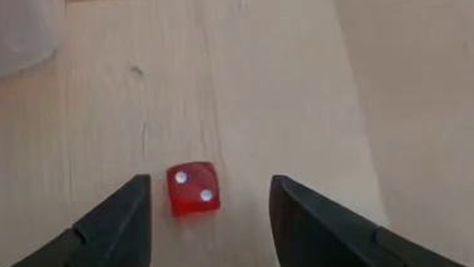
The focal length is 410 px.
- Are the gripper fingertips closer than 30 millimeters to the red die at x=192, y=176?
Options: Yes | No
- Yes
